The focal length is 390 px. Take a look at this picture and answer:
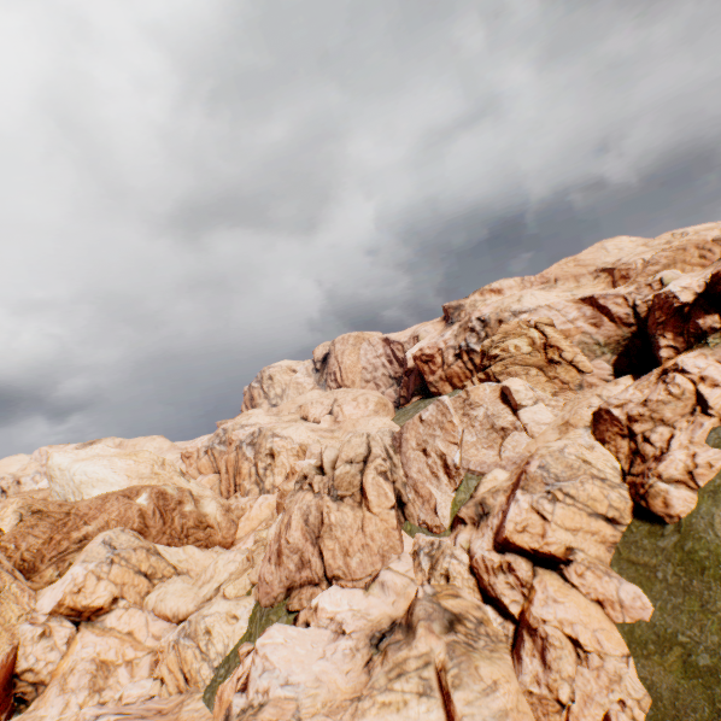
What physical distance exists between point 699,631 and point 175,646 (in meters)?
30.0

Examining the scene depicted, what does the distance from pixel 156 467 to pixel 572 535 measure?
5597 cm

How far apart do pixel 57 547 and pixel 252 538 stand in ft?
73.4

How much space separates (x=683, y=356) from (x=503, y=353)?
1150cm

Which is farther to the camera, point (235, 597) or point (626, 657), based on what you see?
point (235, 597)

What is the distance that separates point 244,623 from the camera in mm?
27190

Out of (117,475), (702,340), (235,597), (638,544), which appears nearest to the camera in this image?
(638,544)

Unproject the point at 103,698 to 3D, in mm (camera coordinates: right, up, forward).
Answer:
(-18580, -24417, 27804)

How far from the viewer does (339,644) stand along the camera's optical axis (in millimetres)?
19058

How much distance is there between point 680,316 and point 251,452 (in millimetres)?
69297

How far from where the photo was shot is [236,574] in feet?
109

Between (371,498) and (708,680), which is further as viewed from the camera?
(371,498)

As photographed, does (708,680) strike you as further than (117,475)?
No

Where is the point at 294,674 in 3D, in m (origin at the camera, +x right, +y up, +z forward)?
(-2.94, -13.98, 17.29)

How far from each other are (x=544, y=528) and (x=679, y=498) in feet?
18.2

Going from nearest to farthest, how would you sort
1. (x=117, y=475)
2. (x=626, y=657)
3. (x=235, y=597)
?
(x=626, y=657) → (x=235, y=597) → (x=117, y=475)

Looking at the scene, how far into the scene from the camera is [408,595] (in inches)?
831

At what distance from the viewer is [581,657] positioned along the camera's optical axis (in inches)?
593

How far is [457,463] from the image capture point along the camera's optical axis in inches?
1004

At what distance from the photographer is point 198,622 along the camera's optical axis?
27313 millimetres

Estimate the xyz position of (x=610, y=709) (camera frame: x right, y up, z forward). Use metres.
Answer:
(8.42, -11.78, 13.34)

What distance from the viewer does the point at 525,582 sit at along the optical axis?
18.1 metres

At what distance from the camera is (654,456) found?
18.7 meters
